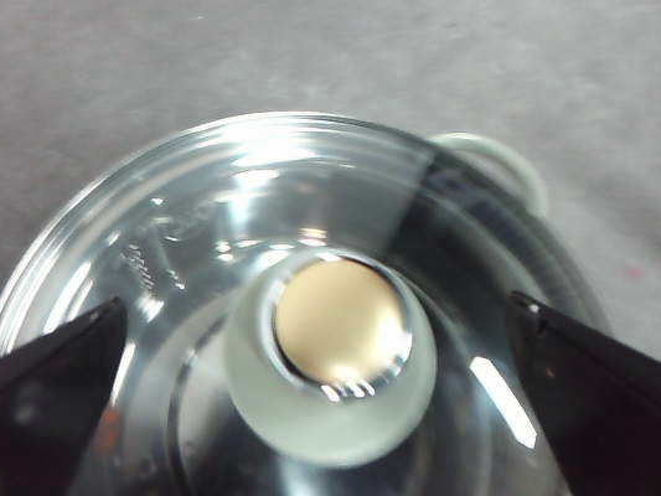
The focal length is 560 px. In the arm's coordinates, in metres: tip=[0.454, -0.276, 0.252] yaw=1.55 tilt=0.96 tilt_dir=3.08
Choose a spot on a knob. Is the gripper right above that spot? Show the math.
Knob: pixel (331, 367)
Going straight down, the gripper lands at: (308, 364)
Error right in the image ≈ 0.007 m
Error up in the image ≈ -0.001 m
Image right, in the arm's axes = (cos(yaw), sin(yaw)) = (cos(1.55), sin(1.55)) = (0.021, 1.000)
Image up, in the arm's axes = (-sin(yaw), cos(yaw)) = (-1.000, 0.021)
Move = error right × image right + error up × image up = 0.007 × (0.021, 1.000) + (-0.001) × (-1.000, 0.021) = (0.001, 0.007) m
Target = tip + move = (0.454, -0.276) + (0.001, 0.007) = (0.455, -0.269) m
Length of the move = √(0.001² + 0.007²) = 0.007 m
Lined up (within 0.02 m)? 0.007 < 0.02, so yes
